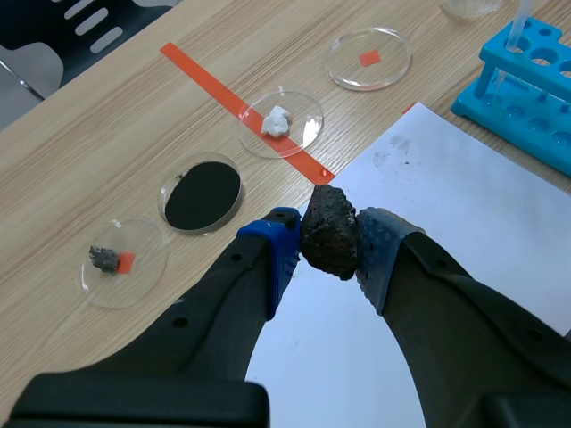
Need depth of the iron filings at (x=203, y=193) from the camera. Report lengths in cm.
About 35.0cm

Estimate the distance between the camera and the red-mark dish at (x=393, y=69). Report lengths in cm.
About 37.5cm

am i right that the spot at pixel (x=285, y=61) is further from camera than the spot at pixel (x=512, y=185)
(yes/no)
Yes

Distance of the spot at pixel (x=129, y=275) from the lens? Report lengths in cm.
About 33.1cm

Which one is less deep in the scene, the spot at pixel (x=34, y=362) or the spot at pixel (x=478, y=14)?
The spot at pixel (x=34, y=362)

